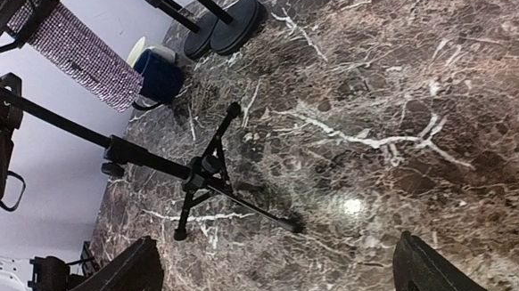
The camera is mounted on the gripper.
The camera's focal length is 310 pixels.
Which side of the glittery microphone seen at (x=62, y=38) would you tap to send it toward the middle of the picture, right or left?
A) left B) right
A) left

I want a half-size crop that excludes the glittery microphone. Which half do I discard, right or left?
A) right B) left
B) left

